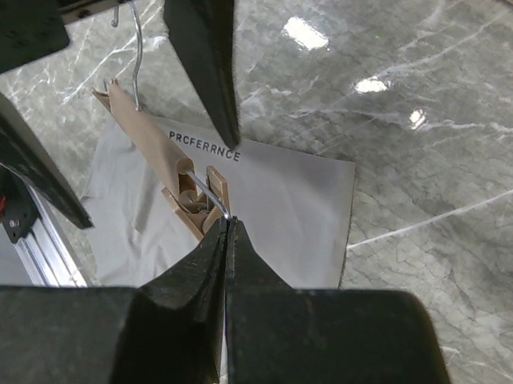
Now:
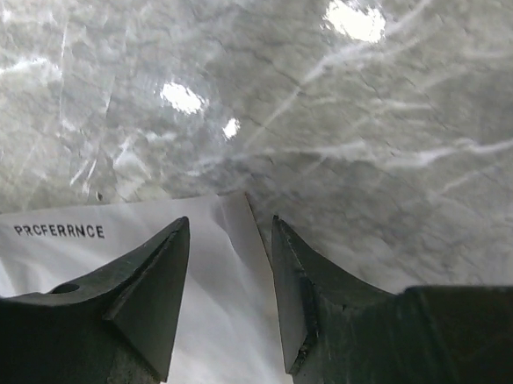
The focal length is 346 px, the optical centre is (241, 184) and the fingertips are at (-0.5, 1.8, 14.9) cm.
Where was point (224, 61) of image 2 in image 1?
[334, 58]
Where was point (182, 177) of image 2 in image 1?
[285, 117]
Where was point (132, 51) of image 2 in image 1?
[281, 42]
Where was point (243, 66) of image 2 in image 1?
[344, 63]
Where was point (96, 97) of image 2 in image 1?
[246, 62]
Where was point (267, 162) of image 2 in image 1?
[341, 116]
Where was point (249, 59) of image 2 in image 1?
[349, 60]
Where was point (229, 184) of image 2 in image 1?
[314, 126]
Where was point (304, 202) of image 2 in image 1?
[355, 141]
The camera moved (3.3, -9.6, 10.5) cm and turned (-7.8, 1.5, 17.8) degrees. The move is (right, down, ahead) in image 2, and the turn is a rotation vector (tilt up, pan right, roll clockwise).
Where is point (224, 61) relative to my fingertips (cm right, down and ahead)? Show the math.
Same point in image 1: (334, 58)
Lens distortion: small
Without the rotation = (334, 58) rotated by (7.8, -1.5, -17.8) degrees = (277, -20)
Disparity in y = -20 - 61 = -81 px
Pixels from centre = -20 - 184 = -204 px
Depth = (focal length * move down - pixels from centre * move ahead) / disparity = (346 * (-9.6) - (-204) * 10.5) / (-81) = (-3321.6 - (-2142)) / (-81) = -1179.6 / (-81) = 14.6 cm
Right of the camera = (x - centre x) * depth / focal length = (224 - 241) * 14.6 / 346 = -0.7 cm
Down from the camera = (y - centre y) * depth / focal length = (61 - 184) * 14.6 / 346 = -5.2 cm
Offset = (right, down, depth) - fingertips = (-0.7, -5.2, 14.6) - (-0.5, 1.8, 14.9) = (-0.2, -7.0, -0.3) cm
Would closing now pinch that exact spot? no
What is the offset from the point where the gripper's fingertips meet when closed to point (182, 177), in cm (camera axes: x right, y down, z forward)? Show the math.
Same point in image 1: (285, 117)
Lens distortion: small
Without the rotation = (285, 117) rotated by (7.8, -1.5, -17.8) degrees = (247, 58)
Disparity in y = 58 - 177 = -119 px
Pixels from centre = 58 - 184 = -126 px
Depth = (focal length * move down - pixels from centre * move ahead) / disparity = (346 * (-9.6) - (-126) * 10.5) / (-119) = (-3321.6 - (-1323)) / (-119) = -1998.6 / (-119) = 16.8 cm
Right of the camera = (x - centre x) * depth / focal length = (182 - 241) * 16.8 / 346 = -2.9 cm
Down from the camera = (y - centre y) * depth / focal length = (177 - 184) * 16.8 / 346 = -0.3 cm
Offset = (right, down, depth) - fingertips = (-2.9, -0.3, 16.8) - (-0.5, 1.8, 14.9) = (-2.4, -2.1, 1.9) cm
Would closing now pinch that exact spot? no
